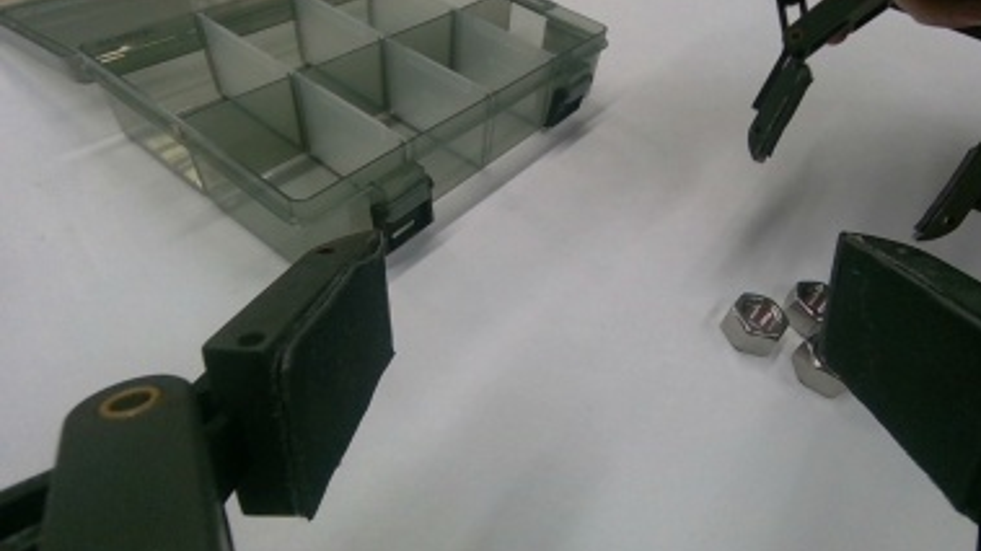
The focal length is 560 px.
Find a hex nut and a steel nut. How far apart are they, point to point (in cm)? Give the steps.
Hex nut: at (824, 389), depth ≈ 20.3 cm
Steel nut: at (757, 322), depth ≈ 20.8 cm
Offset in the image plane ≈ 3.3 cm
Depth offset = 20.8 - 20.3 = 0.5 cm
Straight-line distance = sqrt(offset in the image plane^2 + depth offset^2) = sqrt(3.3^2 + 0.5^2) = 3.3 cm
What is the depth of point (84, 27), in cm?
28.4
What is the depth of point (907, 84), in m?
0.397
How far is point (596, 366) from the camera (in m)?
0.198
